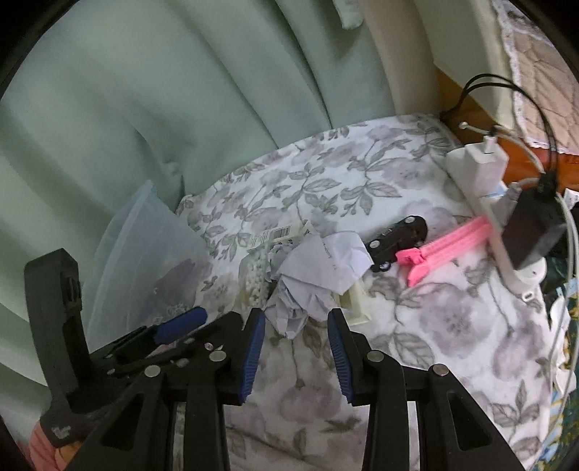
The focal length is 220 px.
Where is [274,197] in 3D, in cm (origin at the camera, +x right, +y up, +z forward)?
(-3.2, 9.6, 36.3)

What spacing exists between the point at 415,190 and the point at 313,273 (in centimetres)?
17.9

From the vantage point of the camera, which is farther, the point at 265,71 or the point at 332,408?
the point at 265,71

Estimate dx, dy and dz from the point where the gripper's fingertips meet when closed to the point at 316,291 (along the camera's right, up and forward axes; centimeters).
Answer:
(1.6, 0.8, 4.2)

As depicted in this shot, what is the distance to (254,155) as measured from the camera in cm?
43.2

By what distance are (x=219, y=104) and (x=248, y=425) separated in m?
0.490

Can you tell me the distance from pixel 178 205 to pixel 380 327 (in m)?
0.574

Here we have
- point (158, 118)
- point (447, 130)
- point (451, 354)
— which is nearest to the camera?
point (451, 354)

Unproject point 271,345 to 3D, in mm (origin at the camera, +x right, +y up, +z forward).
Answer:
(-25, -101, 234)

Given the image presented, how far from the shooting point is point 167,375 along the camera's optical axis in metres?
0.067

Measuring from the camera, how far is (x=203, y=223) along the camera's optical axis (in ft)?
1.465

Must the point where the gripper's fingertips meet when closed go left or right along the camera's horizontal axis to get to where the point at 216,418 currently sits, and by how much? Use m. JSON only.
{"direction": "left", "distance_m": 0.023}

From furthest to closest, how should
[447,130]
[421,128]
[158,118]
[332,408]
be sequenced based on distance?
[158,118], [421,128], [447,130], [332,408]

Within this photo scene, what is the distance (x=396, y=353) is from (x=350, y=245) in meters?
0.107

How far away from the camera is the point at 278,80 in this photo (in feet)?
0.888

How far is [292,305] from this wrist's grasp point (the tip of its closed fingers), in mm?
40

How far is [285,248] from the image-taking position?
0.192m

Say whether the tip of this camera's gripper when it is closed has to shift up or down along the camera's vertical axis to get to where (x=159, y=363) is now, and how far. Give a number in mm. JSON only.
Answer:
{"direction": "down", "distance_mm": 26}

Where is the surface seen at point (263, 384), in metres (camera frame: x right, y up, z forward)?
(-0.033, -0.141, 0.213)

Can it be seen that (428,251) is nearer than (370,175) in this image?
Yes

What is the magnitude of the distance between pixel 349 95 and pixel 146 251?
40.6 cm

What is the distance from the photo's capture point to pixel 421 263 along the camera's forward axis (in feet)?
0.579

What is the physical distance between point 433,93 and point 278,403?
502 millimetres

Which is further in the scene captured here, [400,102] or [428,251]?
[400,102]

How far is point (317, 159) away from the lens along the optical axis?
0.360m

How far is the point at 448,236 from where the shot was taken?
173 mm

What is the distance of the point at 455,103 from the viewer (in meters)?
0.190
